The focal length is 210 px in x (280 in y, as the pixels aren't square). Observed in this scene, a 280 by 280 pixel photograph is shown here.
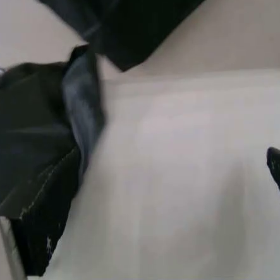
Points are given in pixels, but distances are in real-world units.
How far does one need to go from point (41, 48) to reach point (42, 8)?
0.126 m

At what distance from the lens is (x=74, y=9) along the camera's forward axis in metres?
0.432

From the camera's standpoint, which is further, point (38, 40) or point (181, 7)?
point (38, 40)

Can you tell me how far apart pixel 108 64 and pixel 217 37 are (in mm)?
306

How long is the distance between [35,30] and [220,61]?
49.7cm

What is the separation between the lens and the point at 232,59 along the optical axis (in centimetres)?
51.6

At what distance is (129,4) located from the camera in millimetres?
402

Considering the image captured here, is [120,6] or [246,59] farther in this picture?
[246,59]

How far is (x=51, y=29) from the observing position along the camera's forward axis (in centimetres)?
54.9

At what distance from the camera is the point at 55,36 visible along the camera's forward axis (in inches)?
22.34

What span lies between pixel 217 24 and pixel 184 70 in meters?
0.142

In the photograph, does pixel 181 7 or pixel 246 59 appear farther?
pixel 246 59

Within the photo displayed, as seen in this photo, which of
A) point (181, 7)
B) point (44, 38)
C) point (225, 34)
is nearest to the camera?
point (181, 7)

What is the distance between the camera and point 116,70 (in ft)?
2.050

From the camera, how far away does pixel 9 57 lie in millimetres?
664

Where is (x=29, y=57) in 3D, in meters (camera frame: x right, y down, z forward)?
(-0.341, -0.192, 0.649)

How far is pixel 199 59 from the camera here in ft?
1.766

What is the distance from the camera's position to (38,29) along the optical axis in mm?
557

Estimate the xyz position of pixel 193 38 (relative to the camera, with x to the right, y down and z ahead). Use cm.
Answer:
(13.1, -18.5, 49.4)

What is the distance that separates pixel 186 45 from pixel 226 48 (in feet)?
0.320

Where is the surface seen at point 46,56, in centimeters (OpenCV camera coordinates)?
(-28.2, -18.9, 63.4)

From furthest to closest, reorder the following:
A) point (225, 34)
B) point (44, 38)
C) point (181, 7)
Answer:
1. point (44, 38)
2. point (225, 34)
3. point (181, 7)

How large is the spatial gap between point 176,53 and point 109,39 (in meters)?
0.178
